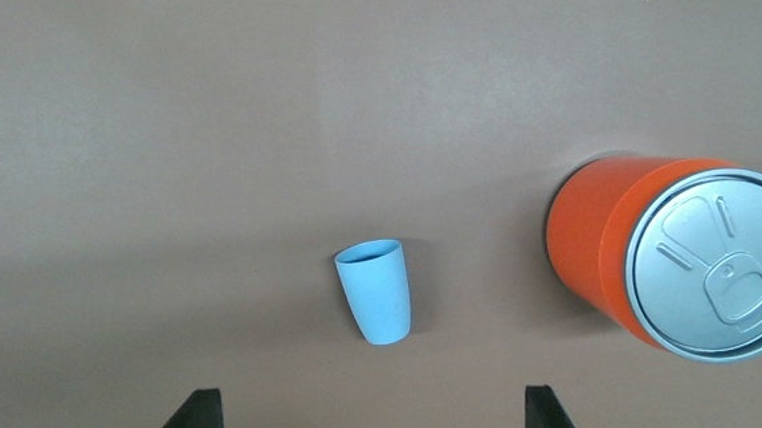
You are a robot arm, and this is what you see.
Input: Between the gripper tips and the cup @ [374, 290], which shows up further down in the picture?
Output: The gripper tips
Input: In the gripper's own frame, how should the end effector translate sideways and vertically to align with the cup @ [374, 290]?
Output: Left: 23 mm, then down: 76 mm
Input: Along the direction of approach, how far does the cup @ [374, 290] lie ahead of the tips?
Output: 393 mm
